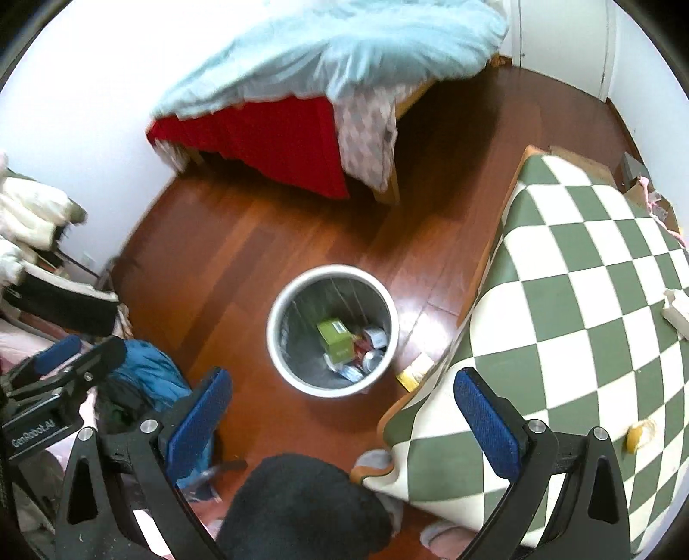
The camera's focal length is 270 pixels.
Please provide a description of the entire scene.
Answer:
The scene is a room with pale walls and a reddish-brown wooden floor, where a bed with a light blue cover and a red cloth stands at the back. A table with a green and white checkered cover is on the right, and clothes are piled on the left. A round bin holding a few discarded items sits in the middle, and black grippers with blue pads are visible near the bottom.
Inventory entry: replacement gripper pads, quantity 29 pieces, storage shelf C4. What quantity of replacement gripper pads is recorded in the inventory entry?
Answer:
The recorded quantity is 29 pieces.
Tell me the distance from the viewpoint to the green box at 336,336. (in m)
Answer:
0.579m
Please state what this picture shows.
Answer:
The picture shows a bedroom with a dark reddish wooden floor, a bed, a table with a checkered cover, and a round bin, with two gripper devices in the foreground.
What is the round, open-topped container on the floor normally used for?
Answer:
Collecting rubbish
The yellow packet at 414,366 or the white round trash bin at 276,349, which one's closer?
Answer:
the white round trash bin
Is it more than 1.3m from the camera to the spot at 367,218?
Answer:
no
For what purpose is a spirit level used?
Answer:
A spirit level is used to check whether a surface is horizontal or vertical.
